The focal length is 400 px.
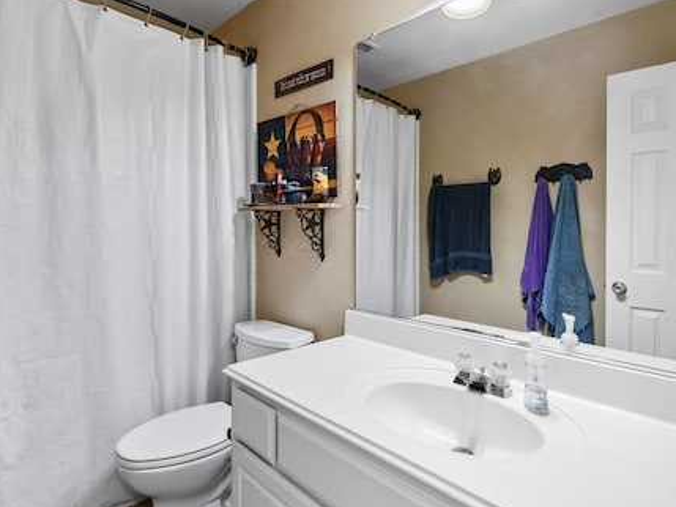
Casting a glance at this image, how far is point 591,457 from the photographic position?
0.76 meters

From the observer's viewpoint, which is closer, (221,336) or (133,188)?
(133,188)

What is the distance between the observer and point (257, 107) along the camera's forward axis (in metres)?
2.07

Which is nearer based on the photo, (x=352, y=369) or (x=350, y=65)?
(x=352, y=369)

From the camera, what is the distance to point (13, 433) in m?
1.50

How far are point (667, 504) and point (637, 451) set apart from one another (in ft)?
0.55

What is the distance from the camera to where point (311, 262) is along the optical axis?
5.92 feet

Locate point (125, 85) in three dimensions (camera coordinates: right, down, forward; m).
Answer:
(-0.90, -0.72, 1.69)

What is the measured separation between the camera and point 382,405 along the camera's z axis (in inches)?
44.3

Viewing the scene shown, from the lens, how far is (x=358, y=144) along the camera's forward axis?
157 cm

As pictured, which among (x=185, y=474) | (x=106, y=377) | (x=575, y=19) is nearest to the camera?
(x=575, y=19)

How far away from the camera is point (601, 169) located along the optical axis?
977 mm

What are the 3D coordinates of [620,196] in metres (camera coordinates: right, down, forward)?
(0.68, -0.14, 0.95)

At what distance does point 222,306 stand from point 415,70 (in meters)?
1.41

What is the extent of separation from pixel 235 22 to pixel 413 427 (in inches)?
86.0

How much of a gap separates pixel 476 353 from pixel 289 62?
149 cm

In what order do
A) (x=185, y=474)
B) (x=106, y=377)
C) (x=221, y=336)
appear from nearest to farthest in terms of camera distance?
(x=185, y=474), (x=106, y=377), (x=221, y=336)

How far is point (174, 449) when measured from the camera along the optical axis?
1449 millimetres

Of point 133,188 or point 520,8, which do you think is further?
point 133,188

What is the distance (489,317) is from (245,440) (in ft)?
2.61

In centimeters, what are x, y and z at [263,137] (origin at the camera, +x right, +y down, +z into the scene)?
(-37, -59, 201)

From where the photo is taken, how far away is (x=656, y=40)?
0.88m

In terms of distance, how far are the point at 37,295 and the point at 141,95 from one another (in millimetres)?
901
